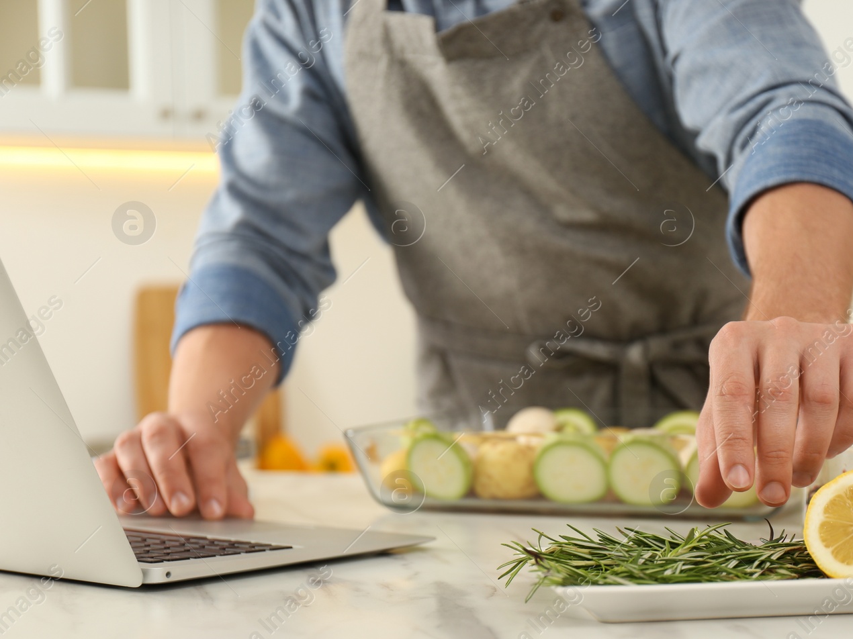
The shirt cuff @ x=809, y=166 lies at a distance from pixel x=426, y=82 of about 47.5 centimeters.
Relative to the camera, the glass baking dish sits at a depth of 111.3 centimeters.
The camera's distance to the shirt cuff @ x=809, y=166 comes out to 100.9 centimeters.
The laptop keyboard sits 92.3 centimeters from the camera.
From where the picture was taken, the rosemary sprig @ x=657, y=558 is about 80.4 centimeters away.
